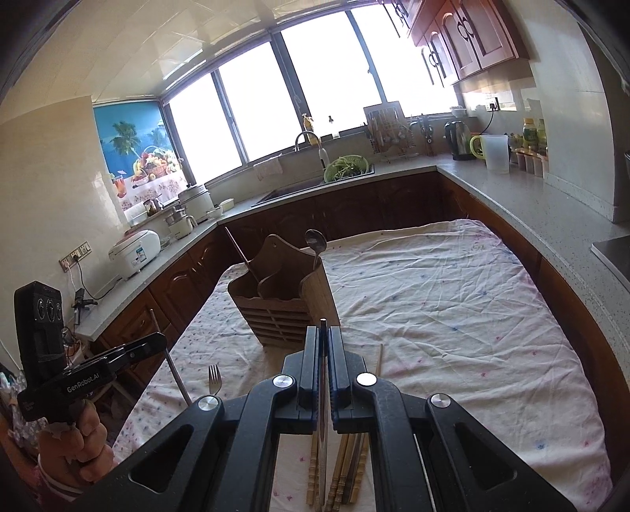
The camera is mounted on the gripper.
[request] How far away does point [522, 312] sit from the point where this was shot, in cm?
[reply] 28.2 centimetres from the camera.
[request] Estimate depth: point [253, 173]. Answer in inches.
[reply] The depth is 74.3 inches.
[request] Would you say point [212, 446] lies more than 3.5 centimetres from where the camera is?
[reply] Yes
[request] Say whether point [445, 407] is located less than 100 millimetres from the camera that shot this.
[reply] Yes
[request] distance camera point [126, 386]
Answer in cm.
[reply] Looks like 77.8 centimetres.
